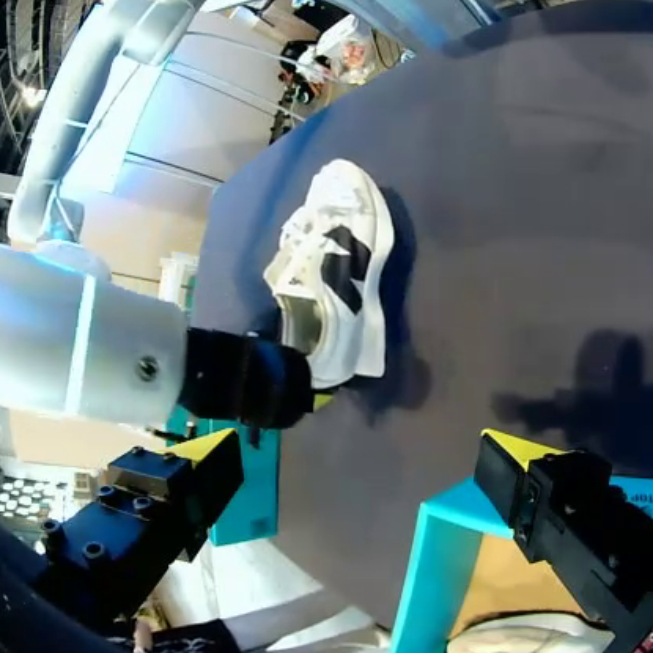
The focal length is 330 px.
Before I do anything, I need to know how wide the shoe at pixel (323, 277) is. Use cm.
=> 12.8 centimeters
Find the distance between the shoe at pixel (323, 277) and the camera. Use cm.
=> 33.7 centimeters
